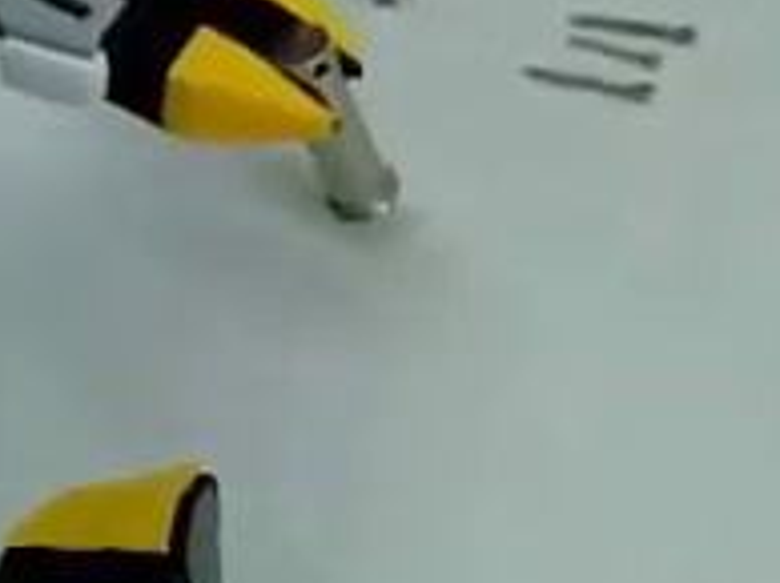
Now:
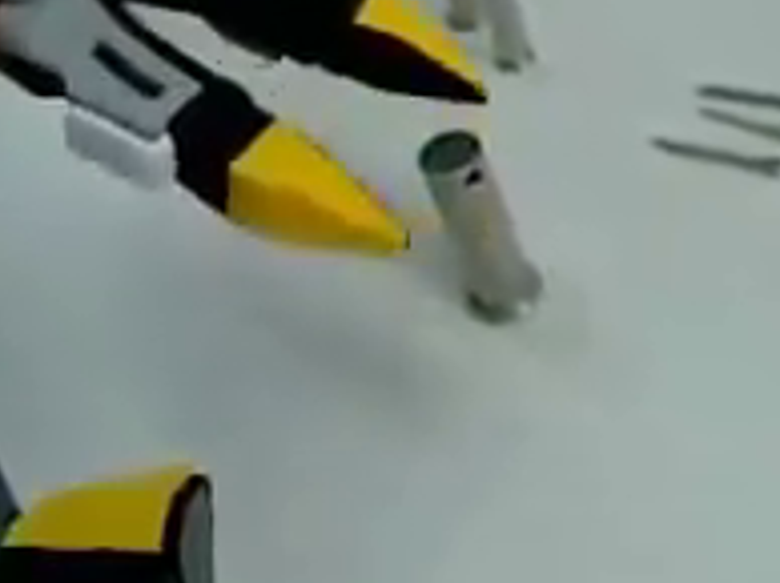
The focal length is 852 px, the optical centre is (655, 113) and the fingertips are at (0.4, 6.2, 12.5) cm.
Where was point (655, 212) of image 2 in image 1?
[528, 140]
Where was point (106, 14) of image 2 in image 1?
out of view
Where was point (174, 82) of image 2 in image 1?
[99, 1]
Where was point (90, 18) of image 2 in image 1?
out of view
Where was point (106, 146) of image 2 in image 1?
[39, 74]
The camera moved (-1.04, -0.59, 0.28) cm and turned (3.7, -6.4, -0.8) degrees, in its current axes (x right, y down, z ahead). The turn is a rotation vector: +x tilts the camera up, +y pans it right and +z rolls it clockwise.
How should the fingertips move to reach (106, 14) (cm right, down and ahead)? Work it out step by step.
Same point in image 1: out of view, so can't triangulate
Estimated depth ≈ 19.4 cm
Right of the camera ≈ -14.8 cm
Down from the camera ≈ -2.7 cm
Offset = (right, down, depth) - fingertips = (-14.8, -2.7, 19.4) - (0.4, 6.2, 12.5) = (-15.2, -8.9, 6.9) cm
If I closed now, would that point be between the fingertips? no
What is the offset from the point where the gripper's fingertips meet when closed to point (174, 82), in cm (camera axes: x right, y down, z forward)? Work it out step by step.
Same point in image 1: (99, 1)
Lens distortion: too large to triangulate
Estimated depth ≈ 19.6 cm
Right of the camera ≈ -12.5 cm
Down from the camera ≈ -0.8 cm
Offset = (right, down, depth) - fingertips = (-12.5, -0.8, 19.6) - (0.4, 6.2, 12.5) = (-12.9, -7.0, 7.1) cm
If I closed now, would that point be between the fingertips? no
